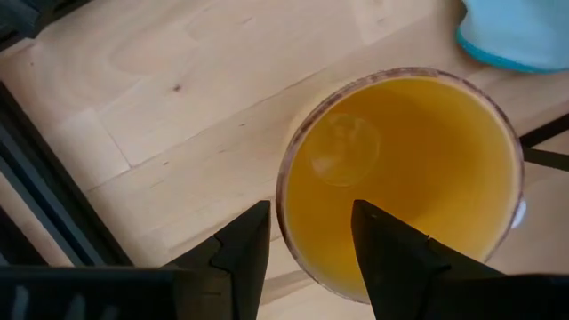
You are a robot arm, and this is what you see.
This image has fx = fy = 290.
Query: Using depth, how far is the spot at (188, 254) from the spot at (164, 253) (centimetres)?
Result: 16.1 cm
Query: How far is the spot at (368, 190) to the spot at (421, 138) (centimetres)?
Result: 5.2 cm
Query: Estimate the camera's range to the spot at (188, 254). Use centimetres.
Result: 6.4 cm
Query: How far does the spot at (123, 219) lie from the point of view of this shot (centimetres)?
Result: 19.7 cm
